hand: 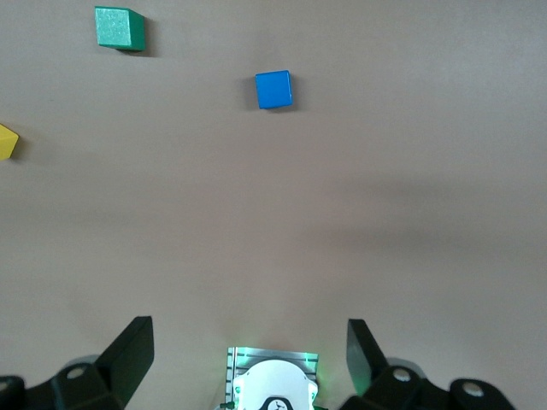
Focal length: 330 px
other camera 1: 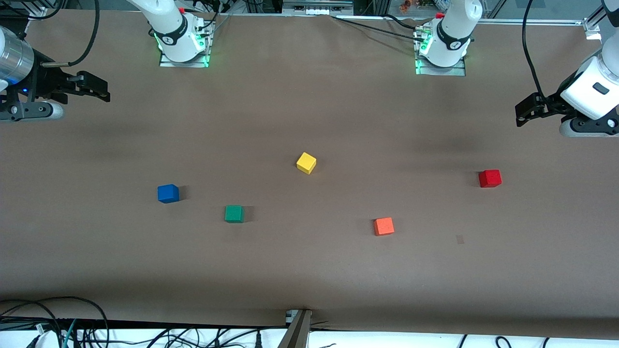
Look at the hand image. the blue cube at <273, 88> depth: 48 cm
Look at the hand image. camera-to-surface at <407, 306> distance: 67 cm
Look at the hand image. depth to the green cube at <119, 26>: 46 cm
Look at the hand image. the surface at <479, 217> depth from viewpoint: 60 cm
